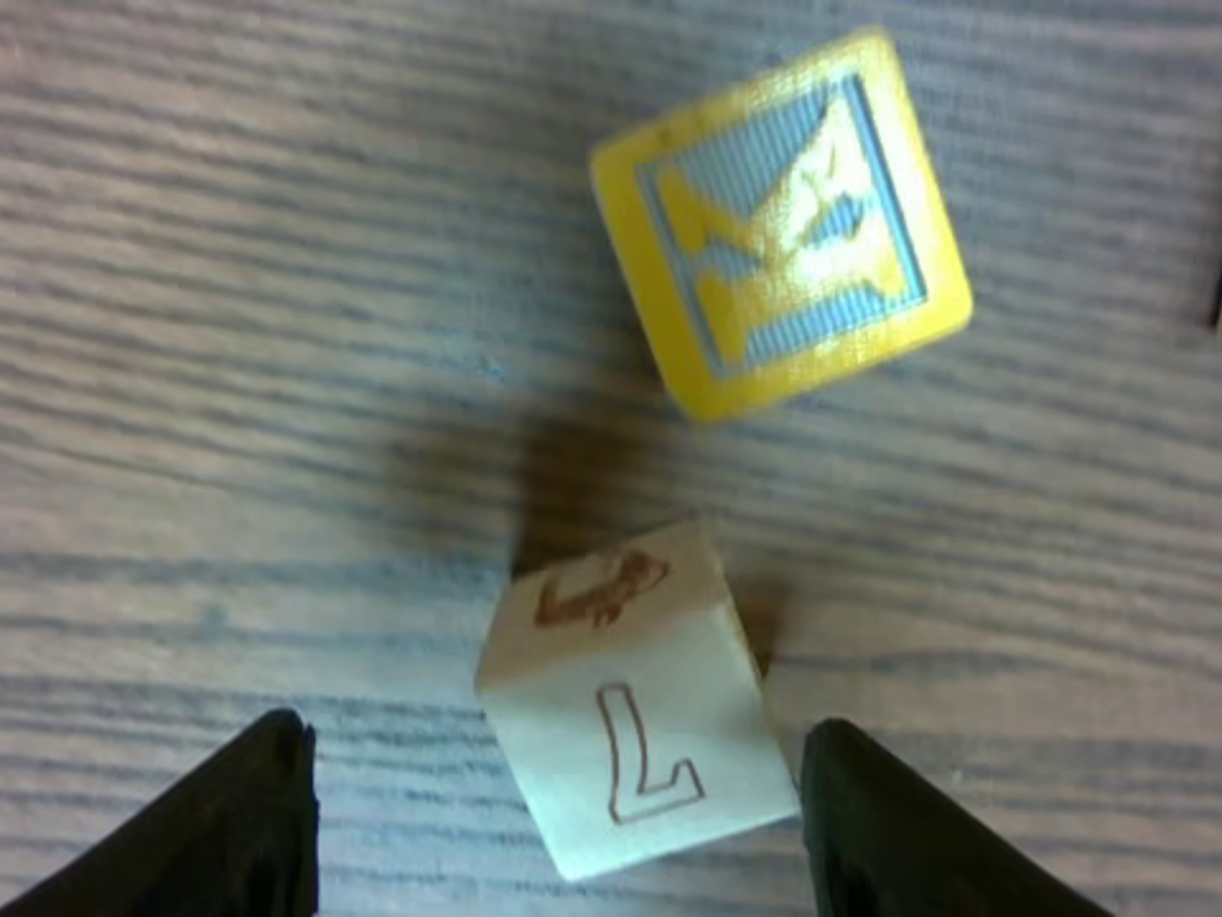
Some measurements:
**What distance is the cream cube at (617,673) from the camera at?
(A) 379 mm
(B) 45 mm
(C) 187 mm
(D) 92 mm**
(D)

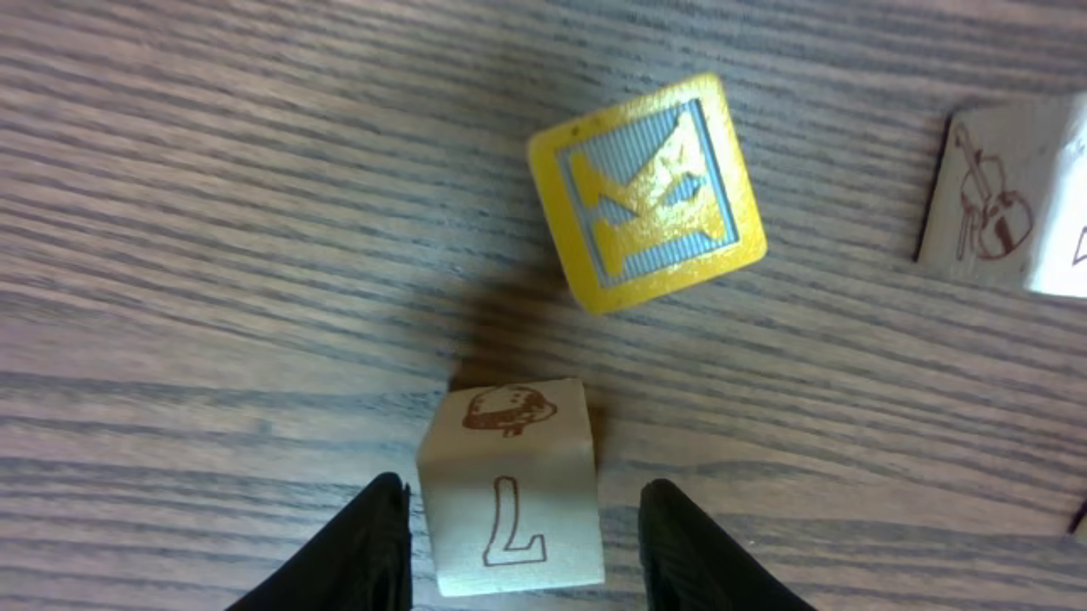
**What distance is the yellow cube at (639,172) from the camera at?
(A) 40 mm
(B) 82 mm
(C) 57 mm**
(B)

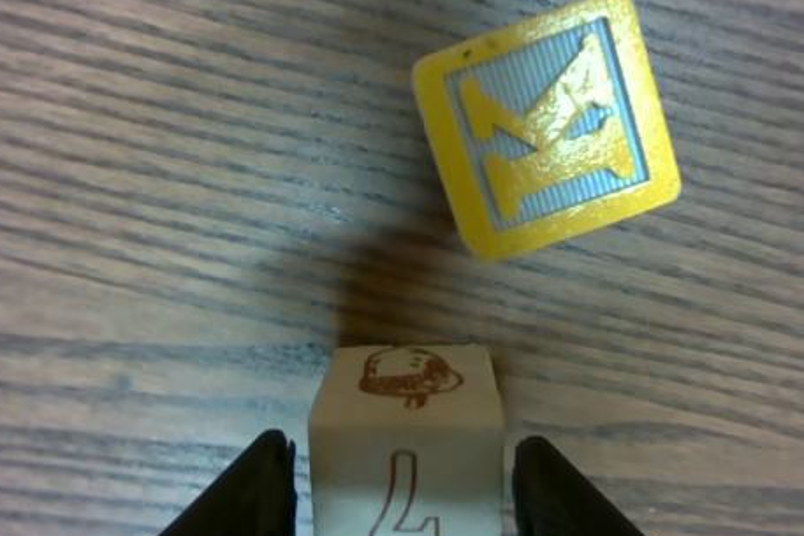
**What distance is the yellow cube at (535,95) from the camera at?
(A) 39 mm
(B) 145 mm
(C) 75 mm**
(C)

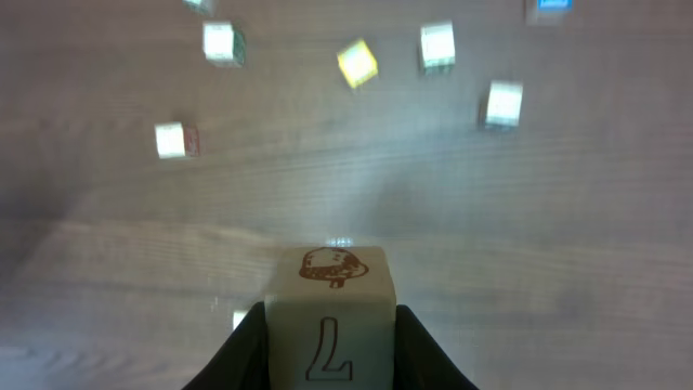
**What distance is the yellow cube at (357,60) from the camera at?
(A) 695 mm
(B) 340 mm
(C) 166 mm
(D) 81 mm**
(B)

